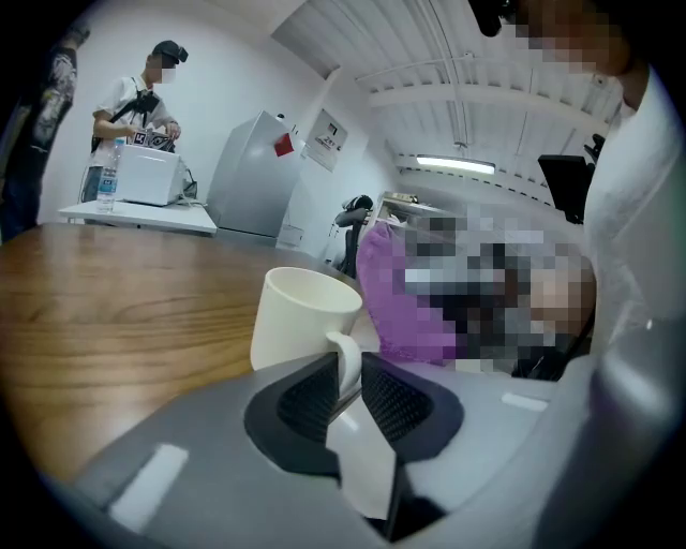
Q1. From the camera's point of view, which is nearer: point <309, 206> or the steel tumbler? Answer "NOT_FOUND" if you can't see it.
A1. NOT_FOUND

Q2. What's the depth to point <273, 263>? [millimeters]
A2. 462 mm.

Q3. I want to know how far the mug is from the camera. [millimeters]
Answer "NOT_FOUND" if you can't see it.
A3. 101 mm.

